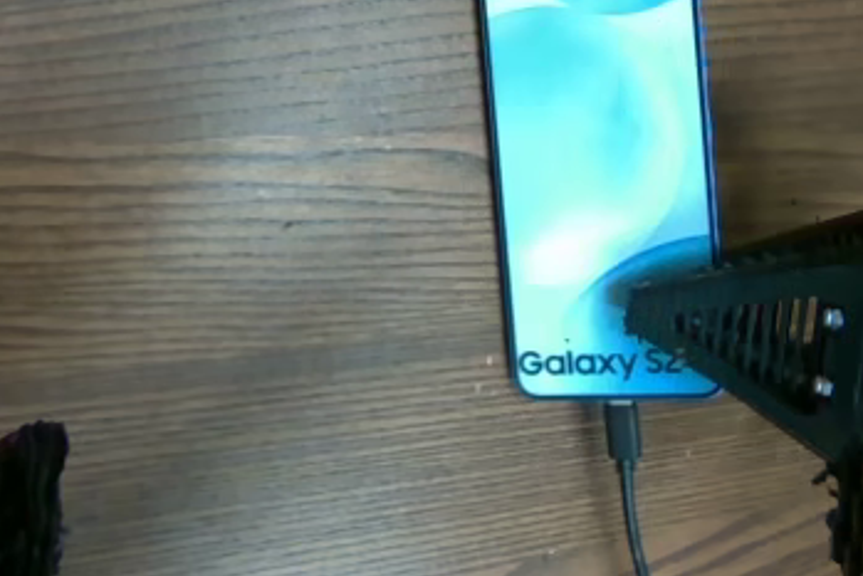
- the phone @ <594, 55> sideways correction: right: 4.9 cm
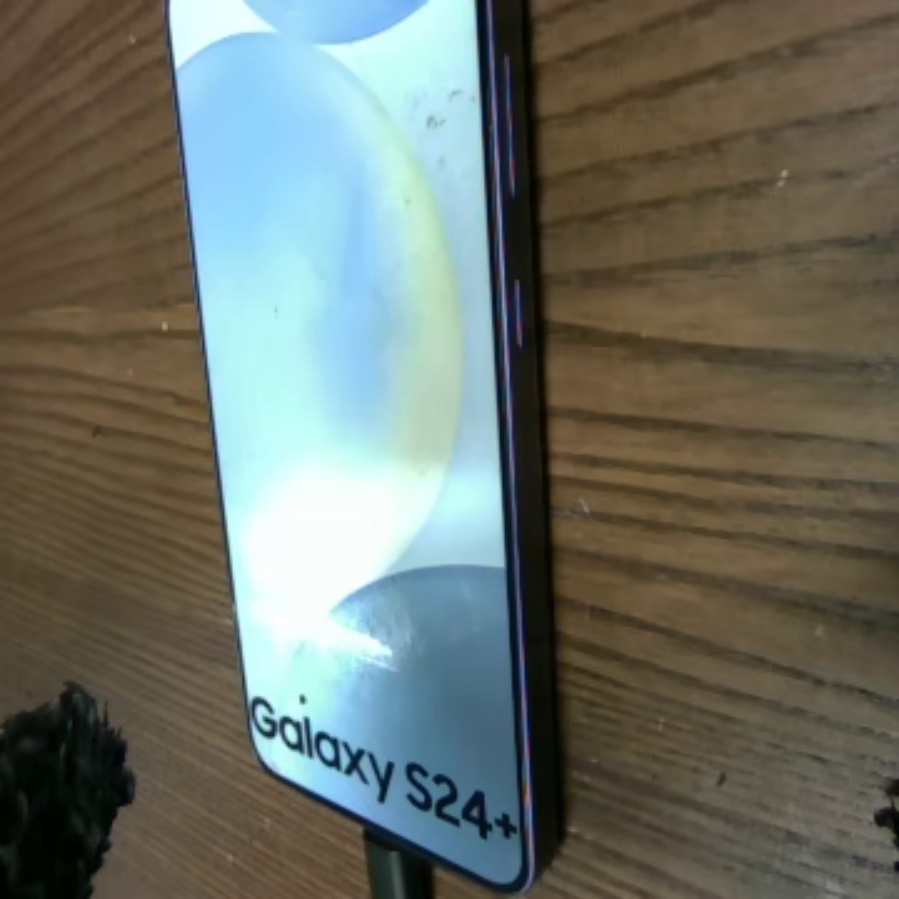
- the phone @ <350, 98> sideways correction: left: 2.7 cm
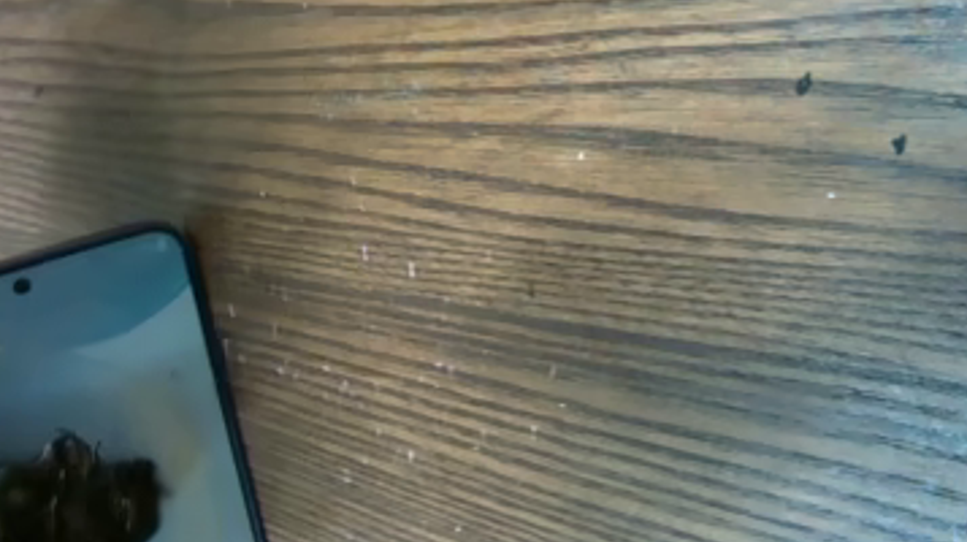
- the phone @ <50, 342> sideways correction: left: 10.6 cm
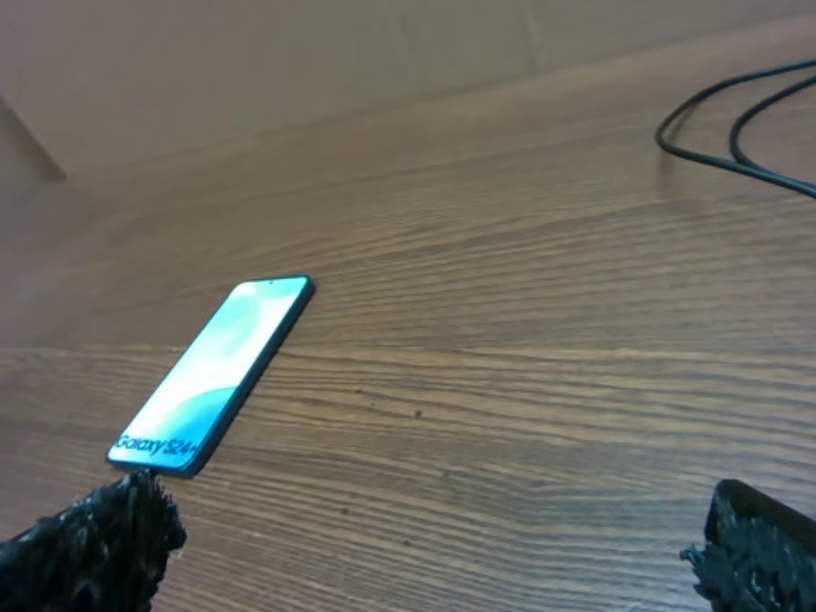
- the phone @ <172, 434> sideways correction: left: 15.8 cm
